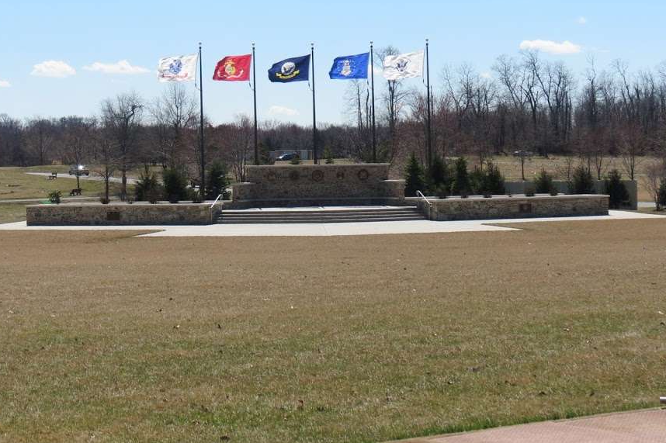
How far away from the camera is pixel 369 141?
71.7 metres

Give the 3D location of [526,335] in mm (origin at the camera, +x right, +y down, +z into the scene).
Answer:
(2209, 1301, 9376)

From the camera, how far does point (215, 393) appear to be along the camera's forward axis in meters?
7.21

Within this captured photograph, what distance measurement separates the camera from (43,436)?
6041 millimetres

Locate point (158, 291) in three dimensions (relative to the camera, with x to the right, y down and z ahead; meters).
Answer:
(-3.01, 1.21, 14.02)

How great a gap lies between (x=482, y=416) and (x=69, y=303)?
26.4 ft

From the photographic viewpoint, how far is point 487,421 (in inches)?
243

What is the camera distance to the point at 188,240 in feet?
92.9

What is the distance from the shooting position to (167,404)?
6873 millimetres

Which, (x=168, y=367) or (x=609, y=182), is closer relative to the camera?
(x=168, y=367)

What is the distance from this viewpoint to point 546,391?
7111 millimetres

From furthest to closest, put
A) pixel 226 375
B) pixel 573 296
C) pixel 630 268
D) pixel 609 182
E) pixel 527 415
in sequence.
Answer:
pixel 609 182, pixel 630 268, pixel 573 296, pixel 226 375, pixel 527 415

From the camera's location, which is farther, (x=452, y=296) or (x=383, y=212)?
(x=383, y=212)

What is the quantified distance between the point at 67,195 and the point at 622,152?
52015 millimetres

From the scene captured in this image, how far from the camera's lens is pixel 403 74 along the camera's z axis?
132 feet

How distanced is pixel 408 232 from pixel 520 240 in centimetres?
504

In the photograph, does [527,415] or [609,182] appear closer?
[527,415]

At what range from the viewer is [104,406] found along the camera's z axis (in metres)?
6.82

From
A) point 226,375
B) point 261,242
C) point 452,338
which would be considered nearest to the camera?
point 226,375

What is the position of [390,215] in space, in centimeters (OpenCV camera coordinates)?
(271, -29, 3833)

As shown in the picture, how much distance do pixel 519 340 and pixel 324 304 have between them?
371 centimetres

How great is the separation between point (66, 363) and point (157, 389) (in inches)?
58.4

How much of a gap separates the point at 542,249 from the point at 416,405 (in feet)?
56.1
